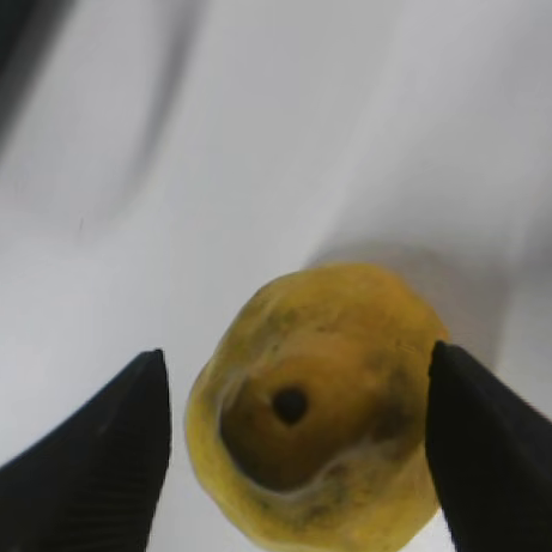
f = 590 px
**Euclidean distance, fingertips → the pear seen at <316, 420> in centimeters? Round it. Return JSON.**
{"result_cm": 2}

